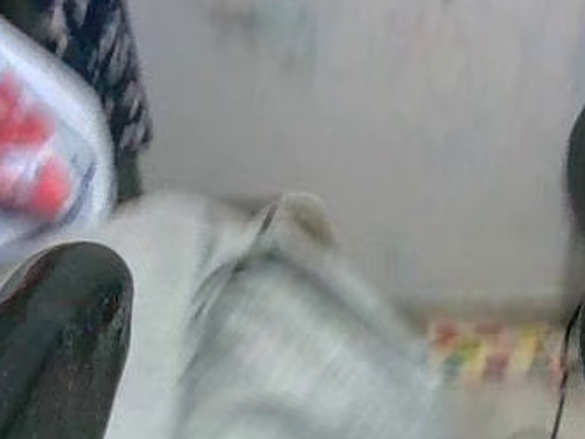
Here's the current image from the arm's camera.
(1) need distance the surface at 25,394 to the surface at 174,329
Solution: Around 18 cm
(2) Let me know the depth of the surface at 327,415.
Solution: Around 26 cm
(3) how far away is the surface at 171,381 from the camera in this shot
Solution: Around 23 cm
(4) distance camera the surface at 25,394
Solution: Around 7 cm
